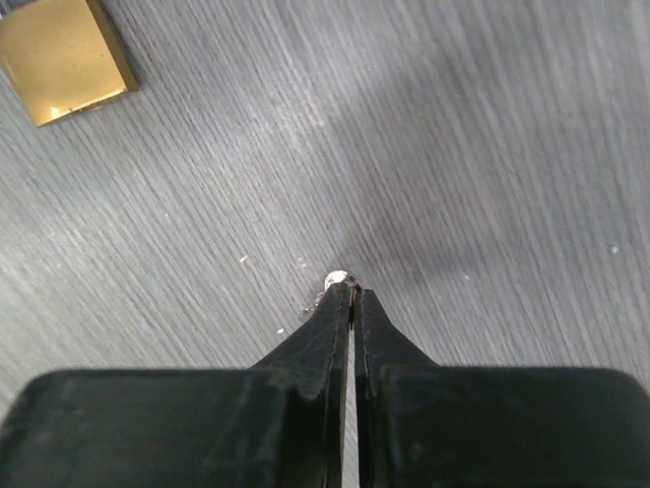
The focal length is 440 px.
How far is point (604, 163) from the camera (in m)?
0.146
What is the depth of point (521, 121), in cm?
14.2
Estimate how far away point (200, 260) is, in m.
0.172
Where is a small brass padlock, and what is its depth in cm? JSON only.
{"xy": [55, 40], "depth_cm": 13.3}
